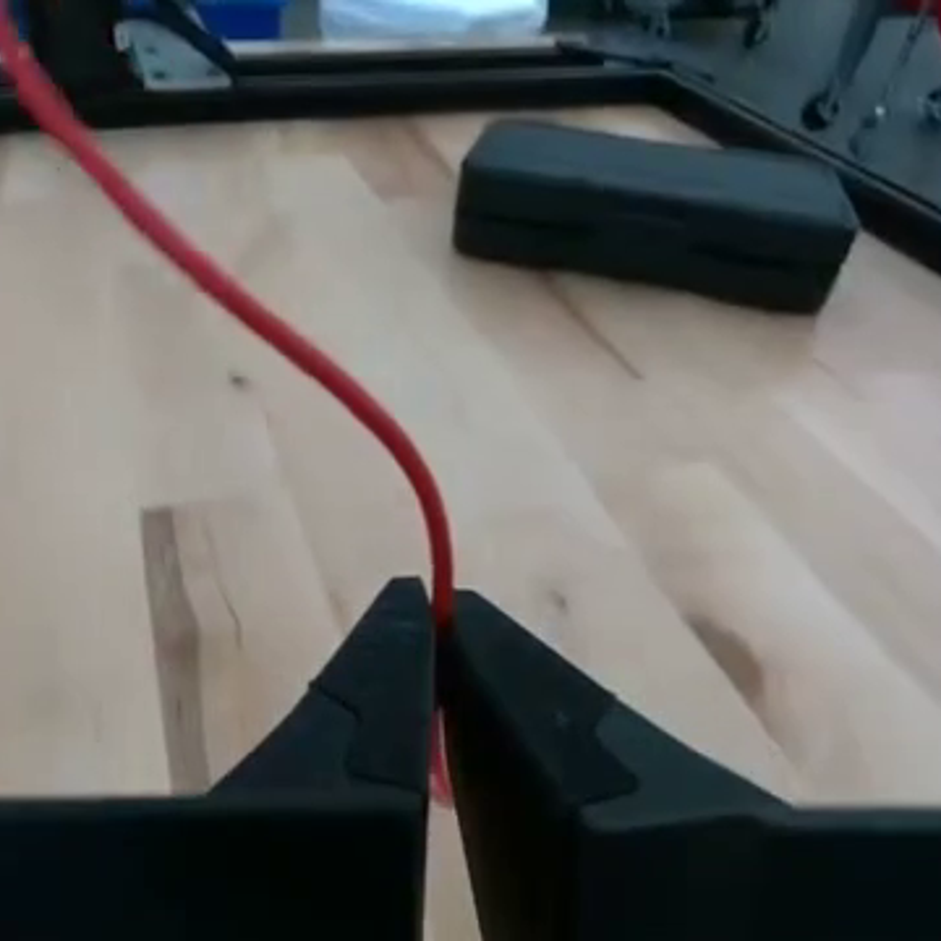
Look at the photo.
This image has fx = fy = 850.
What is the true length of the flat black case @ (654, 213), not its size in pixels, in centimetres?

Approx. 15.4 cm.

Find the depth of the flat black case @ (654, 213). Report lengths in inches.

Approx. 13.3 in.

